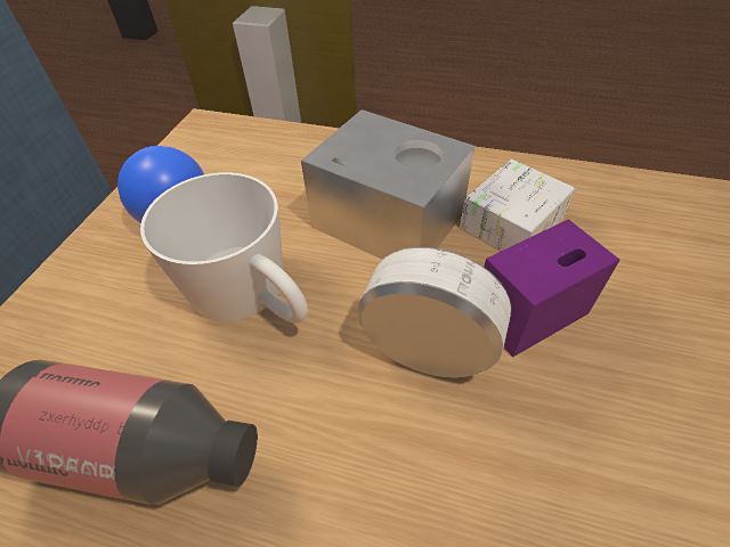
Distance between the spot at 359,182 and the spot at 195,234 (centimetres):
13
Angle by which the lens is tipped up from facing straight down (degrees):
41
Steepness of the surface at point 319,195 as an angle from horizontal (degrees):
90
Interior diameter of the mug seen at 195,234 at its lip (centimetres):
8
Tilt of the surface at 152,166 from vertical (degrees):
67
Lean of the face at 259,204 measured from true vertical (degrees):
6
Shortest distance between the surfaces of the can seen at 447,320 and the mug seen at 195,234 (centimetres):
3
